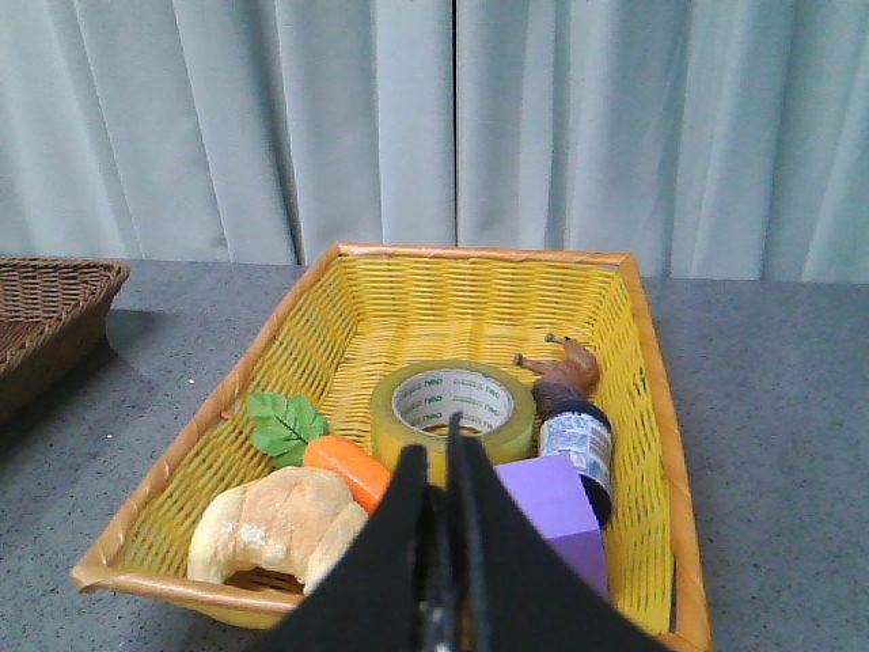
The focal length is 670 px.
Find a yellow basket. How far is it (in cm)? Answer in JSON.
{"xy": [375, 309], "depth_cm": 63.7}
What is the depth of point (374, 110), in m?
0.722
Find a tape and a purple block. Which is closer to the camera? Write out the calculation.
Tape: at (414, 401), depth ≈ 47.7 cm
Purple block: at (545, 485), depth ≈ 35.3 cm
Compare the depths: 35.3 < 47.7
Closer to the camera: purple block
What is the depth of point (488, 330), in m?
0.622
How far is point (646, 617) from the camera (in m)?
0.305
